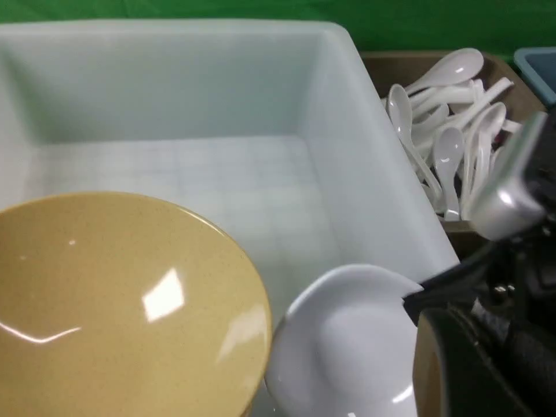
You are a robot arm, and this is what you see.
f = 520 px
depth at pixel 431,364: 10.5 cm.
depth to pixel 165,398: 35.0 cm.
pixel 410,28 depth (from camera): 68.3 cm.
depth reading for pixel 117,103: 62.1 cm.
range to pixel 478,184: 61.5 cm.
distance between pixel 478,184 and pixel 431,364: 55.2 cm.
